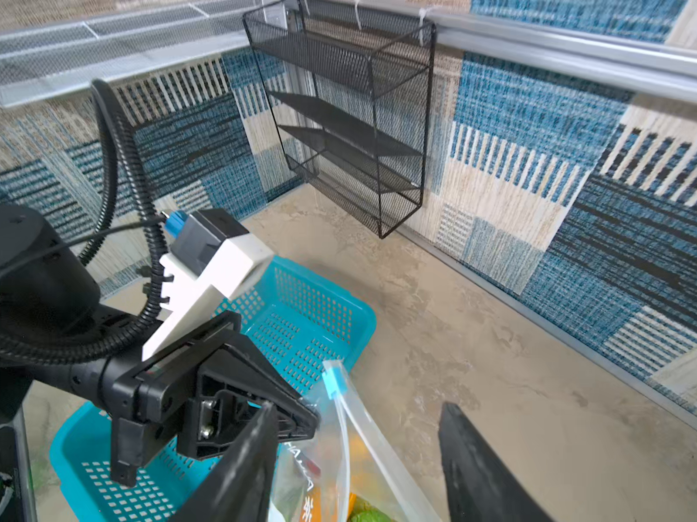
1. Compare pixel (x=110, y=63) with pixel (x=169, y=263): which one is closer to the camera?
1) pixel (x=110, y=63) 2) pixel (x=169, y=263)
2) pixel (x=169, y=263)
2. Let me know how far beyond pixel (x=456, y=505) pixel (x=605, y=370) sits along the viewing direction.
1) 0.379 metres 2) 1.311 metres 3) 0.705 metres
1) 0.379 metres
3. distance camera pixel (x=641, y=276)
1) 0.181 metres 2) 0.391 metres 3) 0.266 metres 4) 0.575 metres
2) 0.391 metres
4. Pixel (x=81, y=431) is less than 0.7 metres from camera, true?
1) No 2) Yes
2) Yes
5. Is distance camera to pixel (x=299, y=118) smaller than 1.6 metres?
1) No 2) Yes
2) Yes
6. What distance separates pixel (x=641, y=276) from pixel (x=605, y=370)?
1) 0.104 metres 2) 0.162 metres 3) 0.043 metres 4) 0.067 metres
2) 0.162 metres
